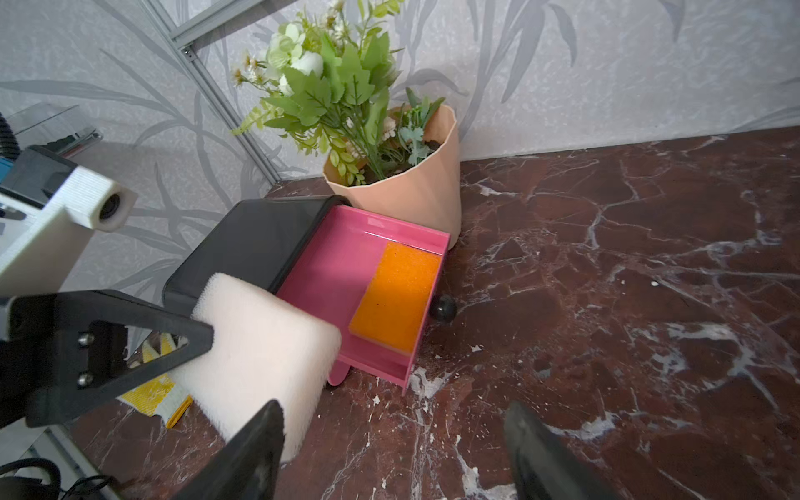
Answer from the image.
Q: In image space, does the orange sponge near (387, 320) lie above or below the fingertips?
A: Above.
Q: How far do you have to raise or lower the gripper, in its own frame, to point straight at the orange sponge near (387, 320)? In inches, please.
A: Down by 4 in.
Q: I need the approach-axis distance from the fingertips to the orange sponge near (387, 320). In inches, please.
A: ~7 in.
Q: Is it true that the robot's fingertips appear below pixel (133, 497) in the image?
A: No.
